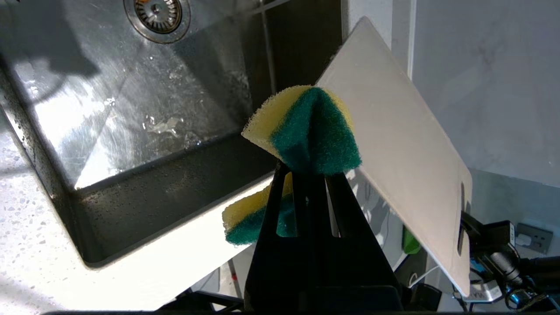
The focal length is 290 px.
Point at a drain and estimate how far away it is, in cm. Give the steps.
Position in the image: (158, 16)
Edge pixels: (130, 21), (189, 21)
Span in pixels = 189 − 130 = 59 px
Actual span ≈ 10.3 cm
Distance = focal length × actual span / span in pixels = 290 × 10.3 / 59 = 50.6 cm
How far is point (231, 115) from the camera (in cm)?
64.0
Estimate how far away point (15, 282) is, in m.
0.266
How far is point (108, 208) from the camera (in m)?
0.433
